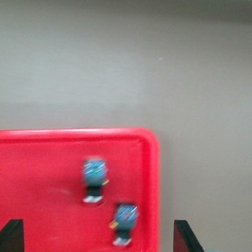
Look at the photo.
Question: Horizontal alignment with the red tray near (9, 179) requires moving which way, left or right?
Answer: Left.

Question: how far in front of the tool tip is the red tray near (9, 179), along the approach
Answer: 247 millimetres.

